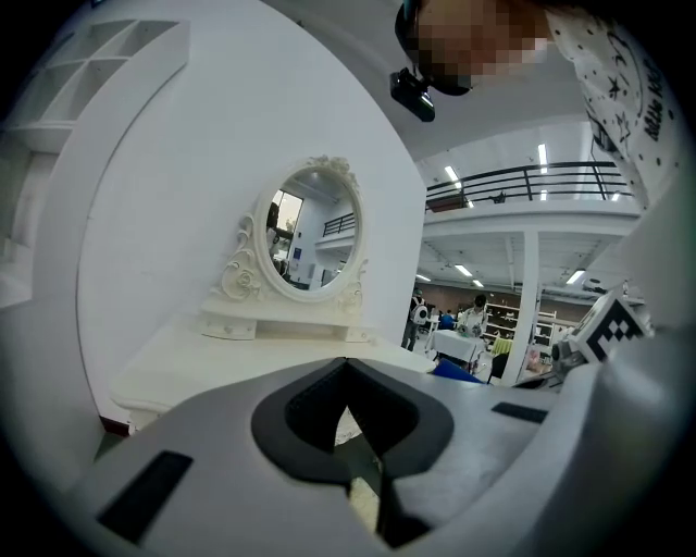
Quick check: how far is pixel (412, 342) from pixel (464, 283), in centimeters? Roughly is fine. 301 centimetres
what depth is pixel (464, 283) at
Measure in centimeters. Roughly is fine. 485 centimetres
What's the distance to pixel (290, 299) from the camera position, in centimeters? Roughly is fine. 66 centimetres
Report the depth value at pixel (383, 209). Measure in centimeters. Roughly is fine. 97 centimetres
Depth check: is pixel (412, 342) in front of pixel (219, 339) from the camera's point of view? no
